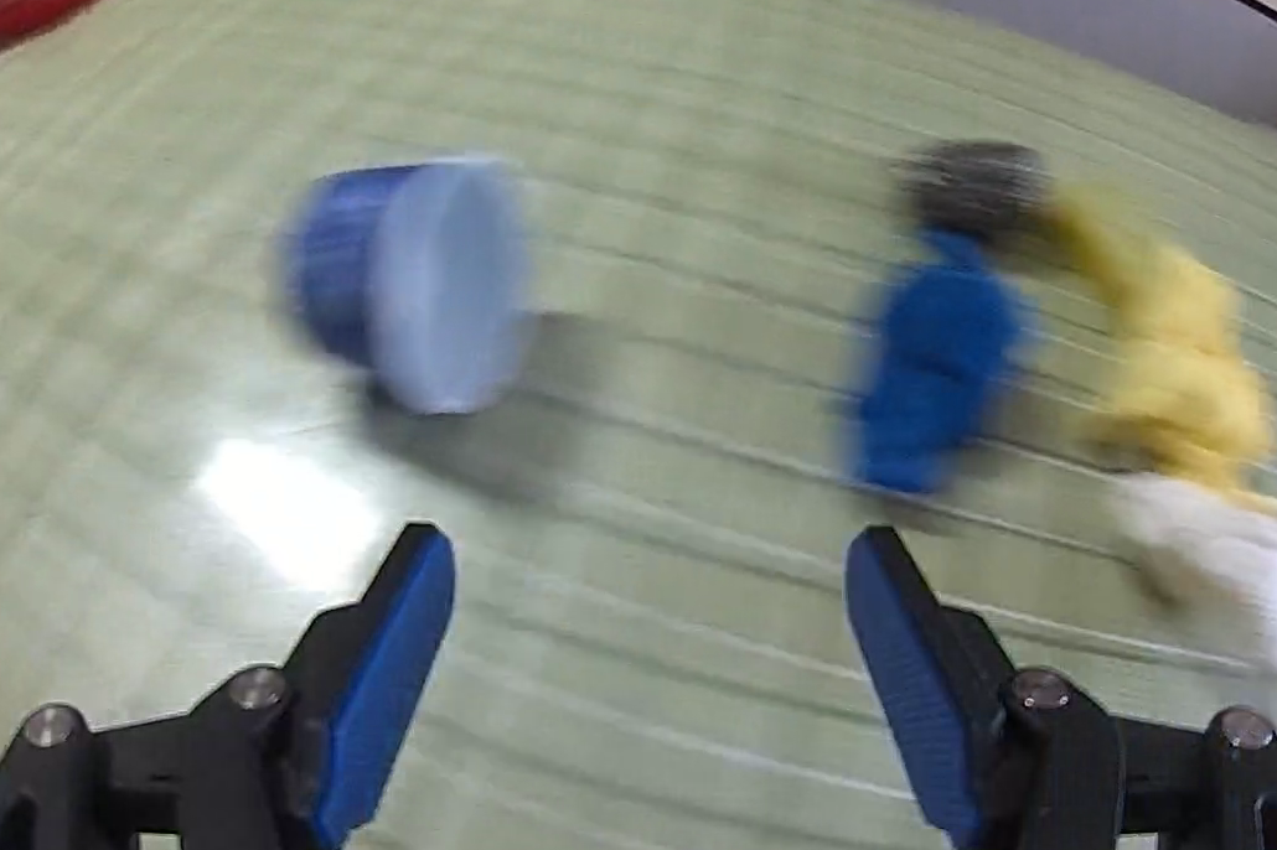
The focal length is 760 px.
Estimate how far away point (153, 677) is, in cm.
17.6
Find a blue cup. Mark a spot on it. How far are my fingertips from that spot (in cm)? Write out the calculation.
Where the fingertips would meet: at (639, 542), depth ≈ 13.1 cm
Blue cup: at (404, 264), depth ≈ 20.2 cm
Forward = object depth − fingertip depth = 20.2 − 13.1 = 7.1 cm
Right of the fingertips ≈ -6.5 cm
Down from the fingertips ≈ -5.7 cm
Total distance = √(forward² + right² + down²) = √(7.1² + (-6.5)² + (-5.7)²) = 11.2 cm
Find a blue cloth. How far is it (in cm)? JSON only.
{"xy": [949, 331], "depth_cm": 24.5}
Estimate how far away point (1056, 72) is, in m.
0.454
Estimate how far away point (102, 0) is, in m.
0.468
